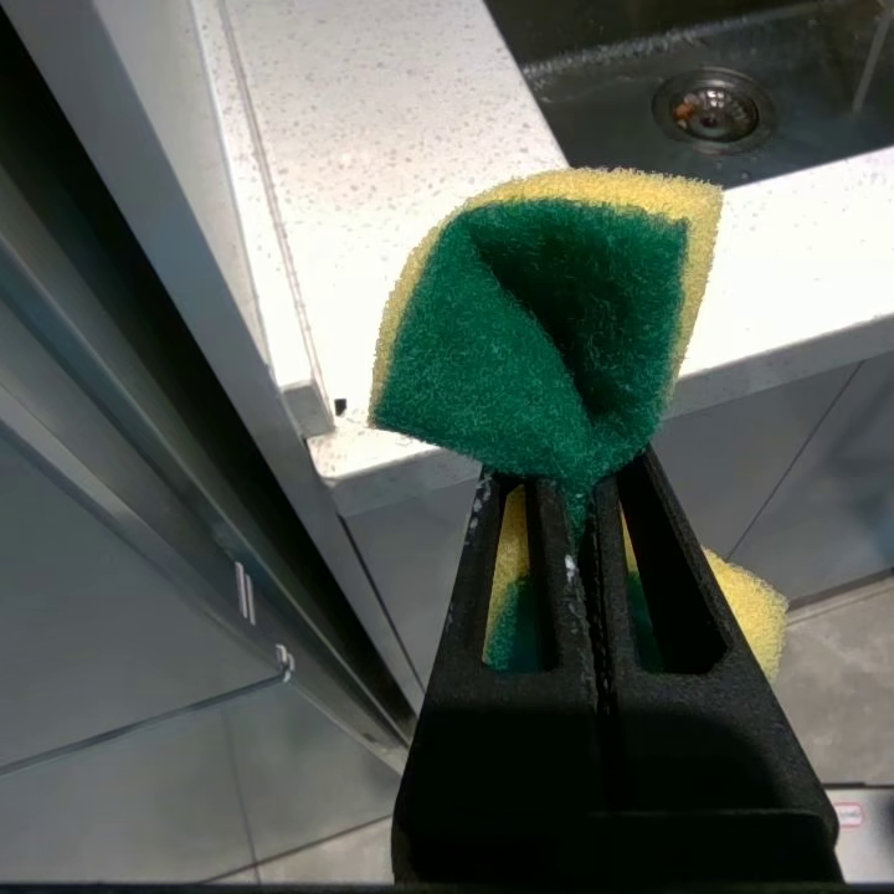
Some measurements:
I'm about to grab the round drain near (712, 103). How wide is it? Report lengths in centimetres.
11.8 centimetres
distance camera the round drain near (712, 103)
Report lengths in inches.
31.2 inches
